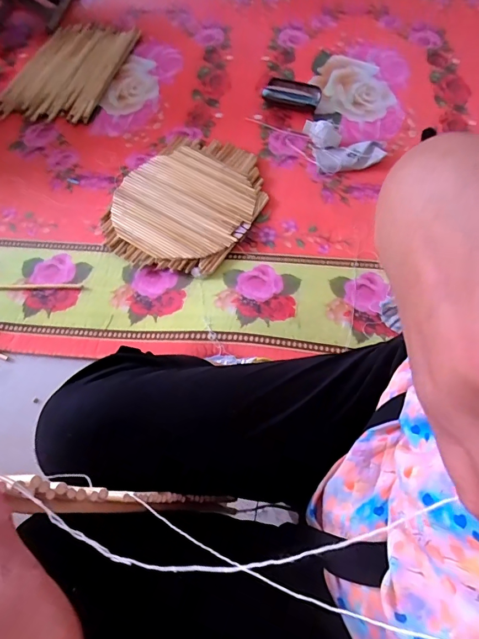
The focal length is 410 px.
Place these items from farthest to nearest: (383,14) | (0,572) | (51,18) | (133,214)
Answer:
(51,18), (383,14), (133,214), (0,572)

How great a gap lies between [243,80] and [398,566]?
1.177m

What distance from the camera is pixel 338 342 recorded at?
2.524 ft

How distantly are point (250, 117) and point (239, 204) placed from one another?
31.3cm

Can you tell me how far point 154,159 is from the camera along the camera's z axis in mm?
998

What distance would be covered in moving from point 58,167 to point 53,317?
441 millimetres

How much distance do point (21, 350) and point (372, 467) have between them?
2.384 feet

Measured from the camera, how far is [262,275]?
0.860 m

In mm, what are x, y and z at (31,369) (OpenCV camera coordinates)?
(-408, 99, 799)

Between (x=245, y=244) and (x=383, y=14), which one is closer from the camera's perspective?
(x=245, y=244)

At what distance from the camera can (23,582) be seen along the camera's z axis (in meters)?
0.182

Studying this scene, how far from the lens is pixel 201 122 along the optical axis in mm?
1089

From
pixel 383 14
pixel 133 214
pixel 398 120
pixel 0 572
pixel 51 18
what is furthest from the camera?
pixel 51 18

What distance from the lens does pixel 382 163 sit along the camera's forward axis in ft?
3.108

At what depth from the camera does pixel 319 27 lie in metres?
1.170

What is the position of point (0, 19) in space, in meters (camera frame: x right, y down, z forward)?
(-0.766, -0.962, 1.305)

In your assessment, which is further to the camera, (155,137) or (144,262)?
(155,137)

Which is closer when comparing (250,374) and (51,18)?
(250,374)

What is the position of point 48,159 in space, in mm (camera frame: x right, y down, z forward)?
(-497, -418, 1061)

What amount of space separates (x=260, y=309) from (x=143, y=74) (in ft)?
2.665

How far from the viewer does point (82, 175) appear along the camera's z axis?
1.044 m

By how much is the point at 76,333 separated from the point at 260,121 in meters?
0.714

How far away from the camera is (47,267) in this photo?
88.8cm
